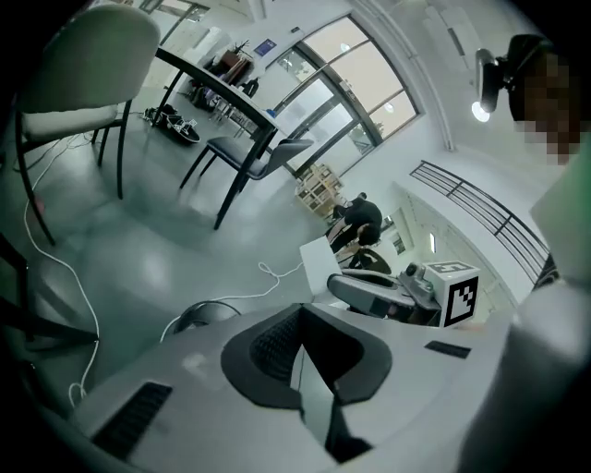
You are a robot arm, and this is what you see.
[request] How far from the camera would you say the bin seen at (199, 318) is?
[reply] 19.1 inches
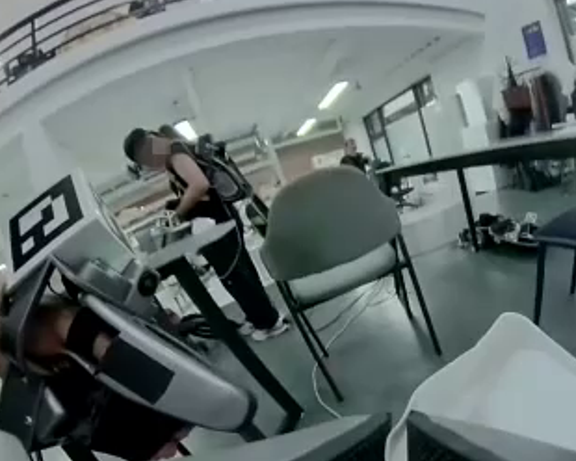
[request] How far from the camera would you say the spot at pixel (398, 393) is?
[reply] 32.2 inches
